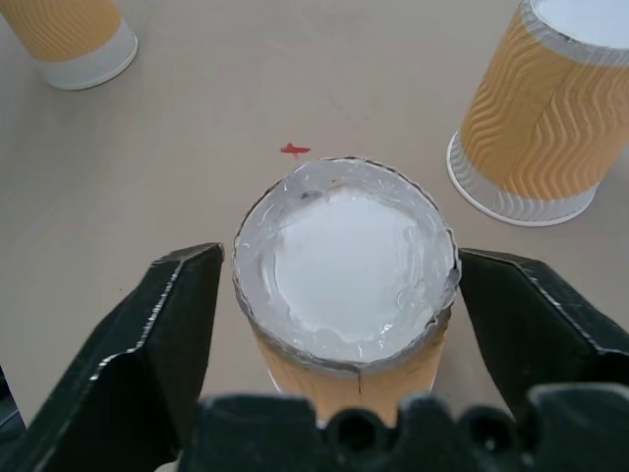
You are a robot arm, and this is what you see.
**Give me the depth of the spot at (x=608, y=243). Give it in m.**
0.159 meters

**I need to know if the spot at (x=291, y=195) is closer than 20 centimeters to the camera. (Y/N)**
Y

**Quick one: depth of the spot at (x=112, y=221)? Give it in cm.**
19.0 centimeters

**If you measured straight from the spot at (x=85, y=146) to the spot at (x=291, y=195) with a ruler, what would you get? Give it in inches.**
6.9 inches

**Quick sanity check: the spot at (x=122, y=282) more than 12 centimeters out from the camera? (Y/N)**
Y

